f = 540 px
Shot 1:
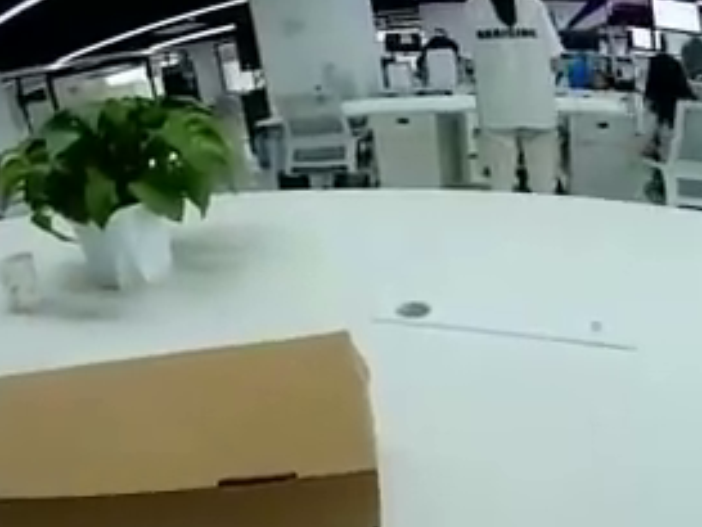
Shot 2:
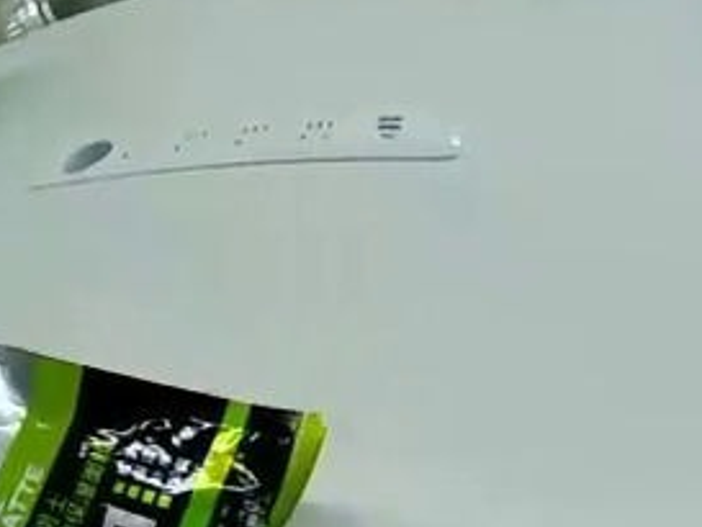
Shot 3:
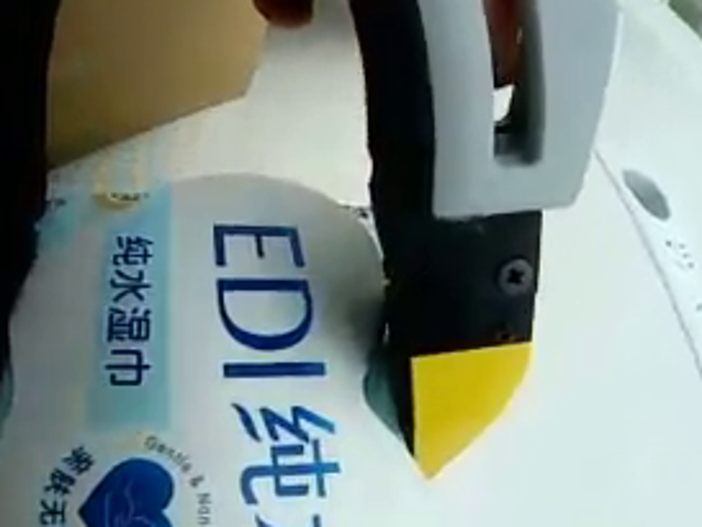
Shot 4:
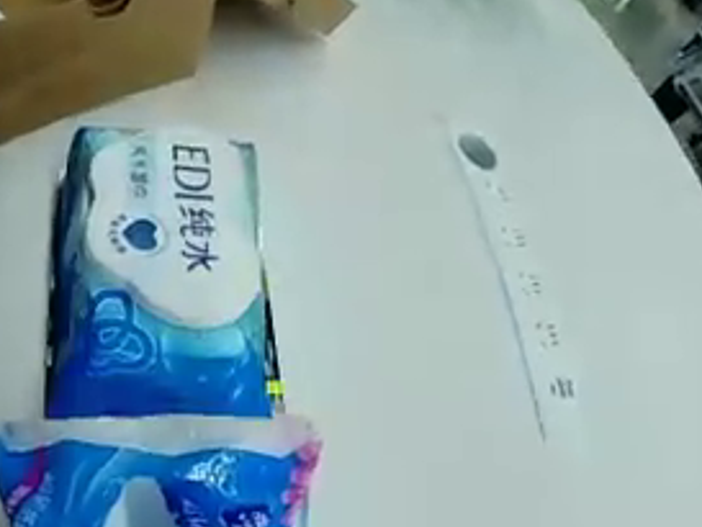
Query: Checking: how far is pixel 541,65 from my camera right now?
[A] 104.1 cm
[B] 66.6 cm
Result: [B]
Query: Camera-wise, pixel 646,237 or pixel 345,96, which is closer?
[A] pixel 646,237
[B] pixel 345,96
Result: [B]
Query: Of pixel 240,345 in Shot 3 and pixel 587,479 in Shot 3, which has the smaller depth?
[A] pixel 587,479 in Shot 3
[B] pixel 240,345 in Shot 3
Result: [B]
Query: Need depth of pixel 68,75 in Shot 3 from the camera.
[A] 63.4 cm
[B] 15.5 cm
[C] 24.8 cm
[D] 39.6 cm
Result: [B]
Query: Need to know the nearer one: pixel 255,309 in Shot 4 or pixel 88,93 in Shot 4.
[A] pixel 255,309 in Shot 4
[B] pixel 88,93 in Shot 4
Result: [A]
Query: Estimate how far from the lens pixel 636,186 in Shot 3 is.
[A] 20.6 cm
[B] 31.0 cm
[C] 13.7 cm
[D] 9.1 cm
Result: [B]
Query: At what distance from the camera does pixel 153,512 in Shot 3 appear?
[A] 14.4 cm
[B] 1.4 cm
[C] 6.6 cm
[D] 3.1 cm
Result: [C]
